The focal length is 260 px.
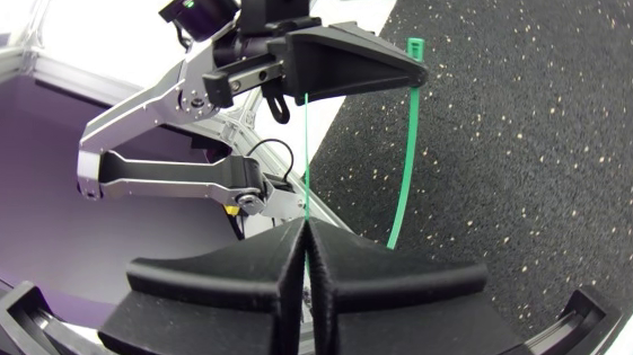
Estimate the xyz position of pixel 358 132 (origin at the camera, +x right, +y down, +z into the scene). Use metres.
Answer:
(0.072, -0.077, 0.432)

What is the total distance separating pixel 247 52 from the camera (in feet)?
0.614

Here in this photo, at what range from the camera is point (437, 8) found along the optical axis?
34.2cm

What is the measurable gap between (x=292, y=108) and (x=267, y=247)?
57.1 cm

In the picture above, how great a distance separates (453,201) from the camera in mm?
293

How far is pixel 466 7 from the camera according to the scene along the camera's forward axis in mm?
299

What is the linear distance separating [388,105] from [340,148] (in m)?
0.116

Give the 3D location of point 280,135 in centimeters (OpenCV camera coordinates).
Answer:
(-8.9, -10.3, 62.5)

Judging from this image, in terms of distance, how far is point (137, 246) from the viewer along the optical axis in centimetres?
123.4

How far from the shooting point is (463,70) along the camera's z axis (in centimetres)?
30.4

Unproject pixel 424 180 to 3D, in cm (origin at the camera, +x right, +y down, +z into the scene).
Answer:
(14.7, 0.7, 32.8)

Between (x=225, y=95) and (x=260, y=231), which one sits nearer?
(x=225, y=95)

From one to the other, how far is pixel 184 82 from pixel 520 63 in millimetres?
406

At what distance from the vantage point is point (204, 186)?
367 millimetres

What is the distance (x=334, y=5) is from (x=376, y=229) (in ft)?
1.931

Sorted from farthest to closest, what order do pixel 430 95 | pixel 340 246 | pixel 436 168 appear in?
pixel 430 95 → pixel 436 168 → pixel 340 246

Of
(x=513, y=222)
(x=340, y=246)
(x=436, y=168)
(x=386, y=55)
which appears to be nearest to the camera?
(x=340, y=246)

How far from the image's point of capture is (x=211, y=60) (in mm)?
194

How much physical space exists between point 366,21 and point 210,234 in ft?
5.668

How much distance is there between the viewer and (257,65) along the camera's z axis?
0.152m

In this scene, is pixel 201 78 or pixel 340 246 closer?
pixel 340 246

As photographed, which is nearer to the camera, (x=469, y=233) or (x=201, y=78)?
(x=201, y=78)

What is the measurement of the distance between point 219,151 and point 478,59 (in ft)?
2.590
